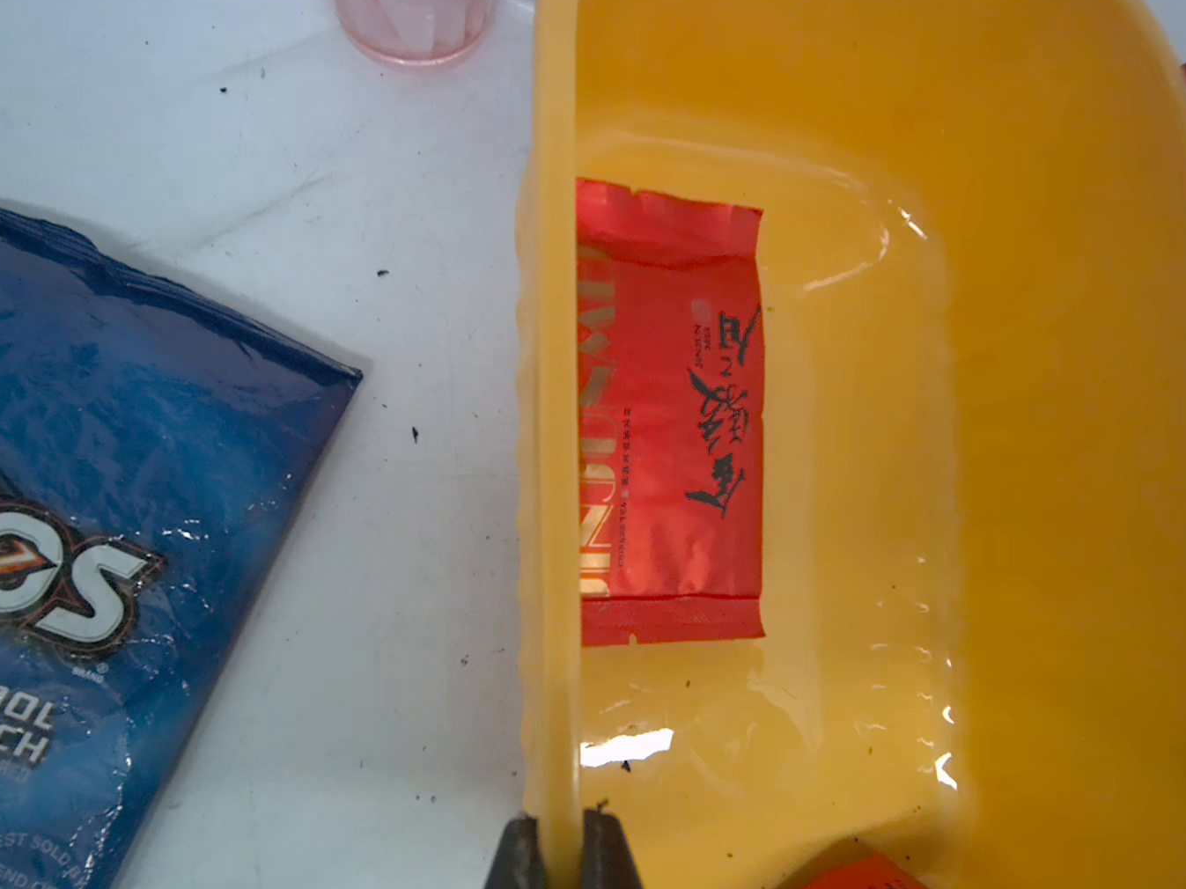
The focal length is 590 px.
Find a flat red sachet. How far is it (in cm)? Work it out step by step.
Pixel: (674, 413)
Edges: (668, 197), (675, 641)
Size in the image = √((675 − 668)² + (641 − 197)²) = 444 px
Actual size ≈ 10.7 cm
Depth = focal length × actual size / size in the image = 590 × 10.7 / 444 = 14.2 cm
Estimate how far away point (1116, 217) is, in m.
0.152
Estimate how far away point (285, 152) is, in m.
0.189
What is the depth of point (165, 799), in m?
0.156
